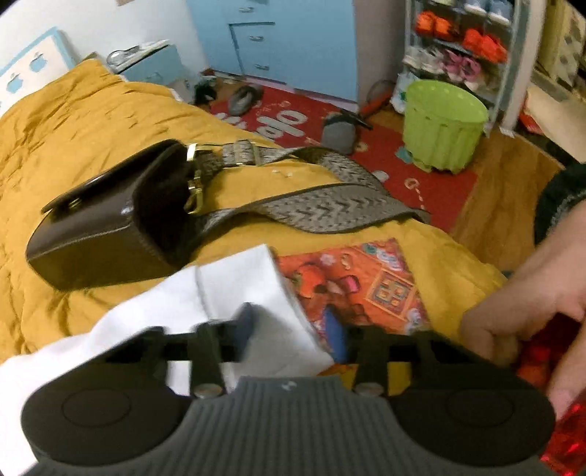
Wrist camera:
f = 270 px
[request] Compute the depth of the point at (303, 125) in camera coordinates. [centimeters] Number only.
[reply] 116.2
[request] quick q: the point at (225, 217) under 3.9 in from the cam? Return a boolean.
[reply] false
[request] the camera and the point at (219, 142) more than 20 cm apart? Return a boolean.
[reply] true
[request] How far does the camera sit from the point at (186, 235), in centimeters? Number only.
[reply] 21.1
